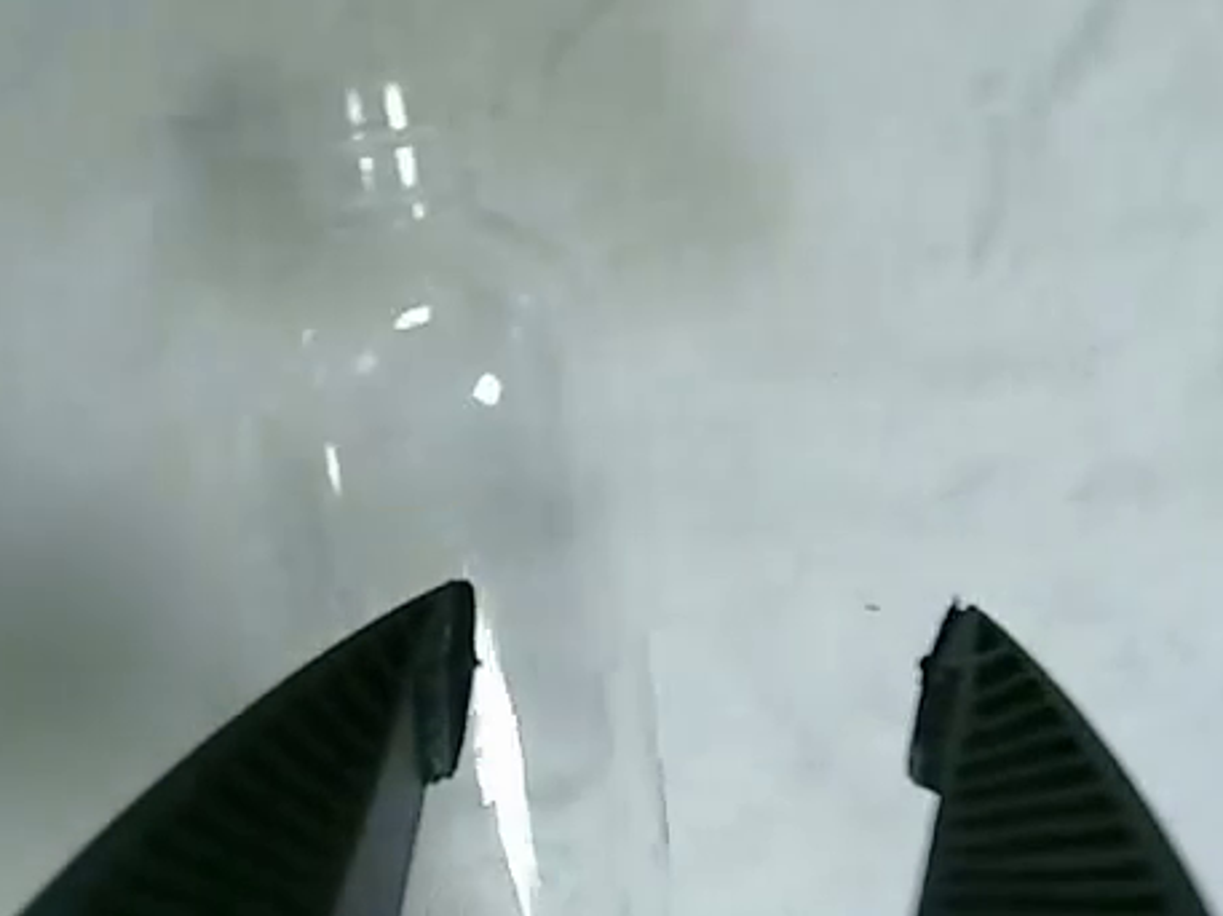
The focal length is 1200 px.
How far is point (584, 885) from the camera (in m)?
0.189
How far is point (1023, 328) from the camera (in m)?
0.165
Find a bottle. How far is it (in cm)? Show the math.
Position in the image: (434, 462)
Endpoints: (289, 582), (604, 520)
Apparent size = sqrt((604 - 289)^2 + (582 - 520)^2) = 321 px
Real size ≈ 4.7 cm
Depth = focal length * real size / apparent size = 1200 * 4.7 / 321 = 17.6 cm
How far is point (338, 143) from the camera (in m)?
0.157
